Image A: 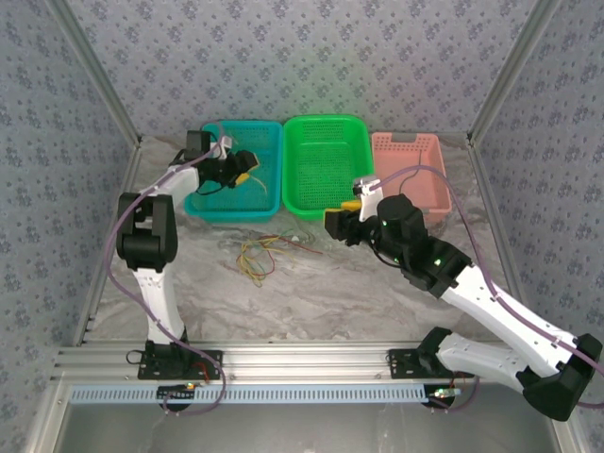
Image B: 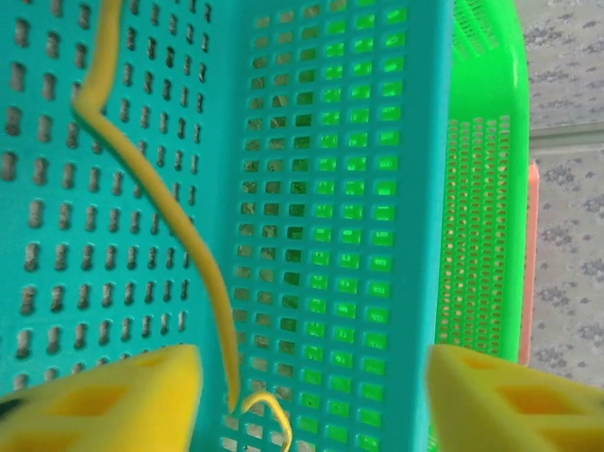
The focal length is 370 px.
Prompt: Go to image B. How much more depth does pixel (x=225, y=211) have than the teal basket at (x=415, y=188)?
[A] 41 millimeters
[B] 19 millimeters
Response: [A] 41 millimeters

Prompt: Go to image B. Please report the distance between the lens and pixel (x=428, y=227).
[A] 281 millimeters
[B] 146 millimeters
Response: [B] 146 millimeters

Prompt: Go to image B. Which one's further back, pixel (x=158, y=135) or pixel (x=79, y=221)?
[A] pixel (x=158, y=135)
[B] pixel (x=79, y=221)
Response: [A] pixel (x=158, y=135)

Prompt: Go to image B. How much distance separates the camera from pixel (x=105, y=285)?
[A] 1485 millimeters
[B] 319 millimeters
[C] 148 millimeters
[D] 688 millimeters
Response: [C] 148 millimeters

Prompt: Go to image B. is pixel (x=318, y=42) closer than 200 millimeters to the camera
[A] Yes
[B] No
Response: [A] Yes

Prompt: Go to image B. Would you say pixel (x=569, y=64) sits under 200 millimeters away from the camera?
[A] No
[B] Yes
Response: [A] No

